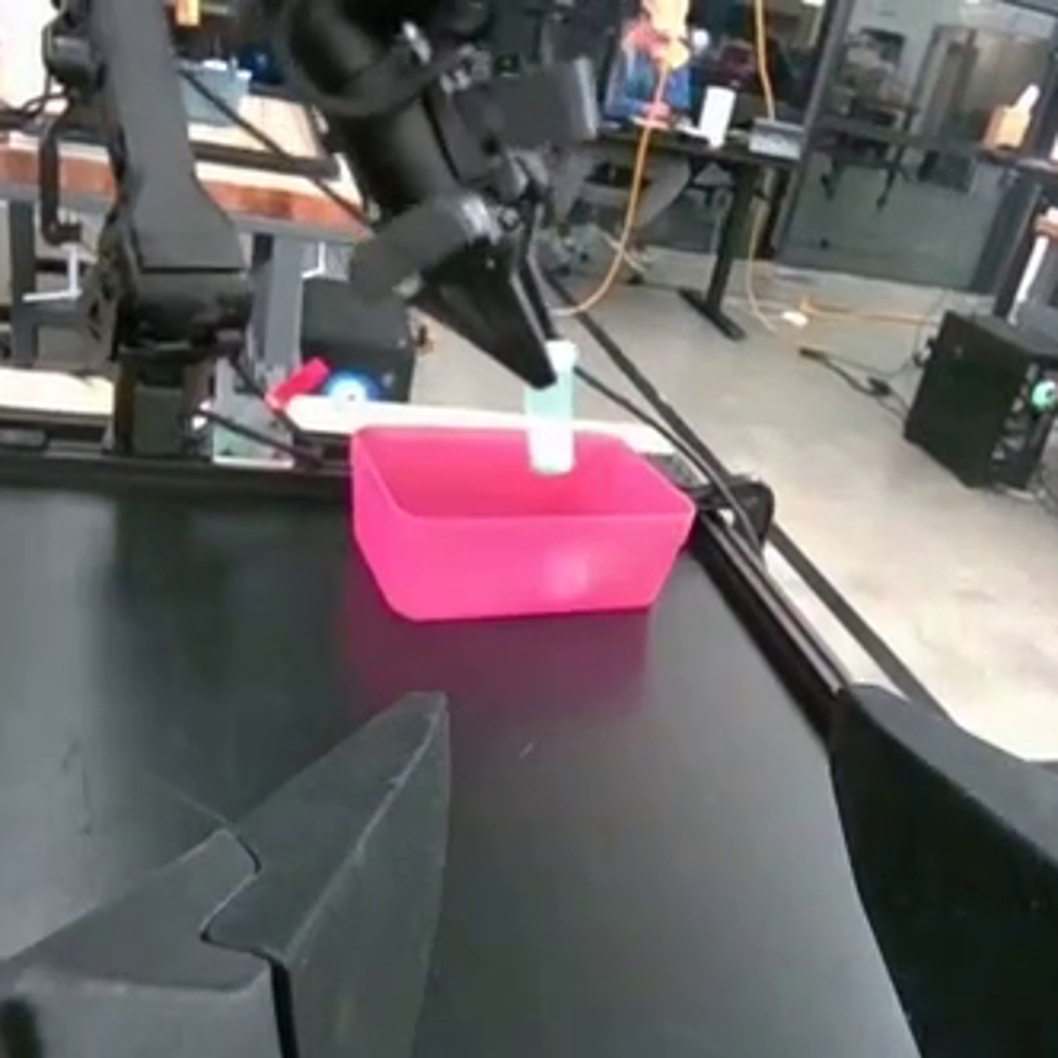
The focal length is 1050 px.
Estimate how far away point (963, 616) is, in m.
2.572
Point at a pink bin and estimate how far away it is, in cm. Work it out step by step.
Pixel: (495, 540)
Endpoints: (355, 524), (689, 524)
Apparent size = 689 - 355 = 334 px
Actual size ≈ 19.2 cm
Distance = focal length · actual size / apparent size = 1050 · 19.2 / 334 = 60.4 cm
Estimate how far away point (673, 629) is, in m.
0.628
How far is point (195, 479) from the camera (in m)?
0.652
